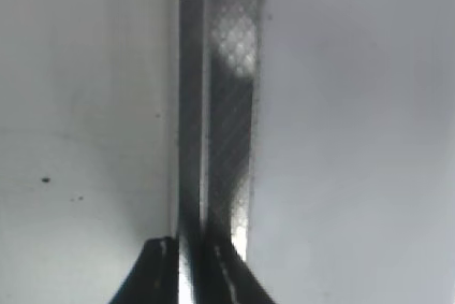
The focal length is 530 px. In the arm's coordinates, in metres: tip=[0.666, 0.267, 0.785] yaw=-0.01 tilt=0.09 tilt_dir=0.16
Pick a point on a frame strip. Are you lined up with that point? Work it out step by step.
Frame strip: at (223, 60)
Going straight down, the gripper lands at: (177, 260)
Offset right in the image: about 0.010 m
Offset up in the image: about 0.048 m
Image right, in the arm's axes = (cos(yaw), sin(yaw)) = (cos(-0.01), sin(-0.01)) = (1.000, -0.010)
Image up, in the arm's axes = (-sin(yaw), cos(yaw)) = (0.010, 1.000)
Move = offset right * image right + offset up * image up = 0.010 * (1.000, -0.010) + 0.048 * (0.010, 1.000) = (0.010, 0.048) m
Target = tip + move = (0.666, 0.267) + (0.010, 0.048) = (0.676, 0.315) m
Distance to move = sqrt(0.010^2 + 0.048^2) = 0.049 m
Lined up (within 0.02 m)? 0.049 >= 0.02, so no
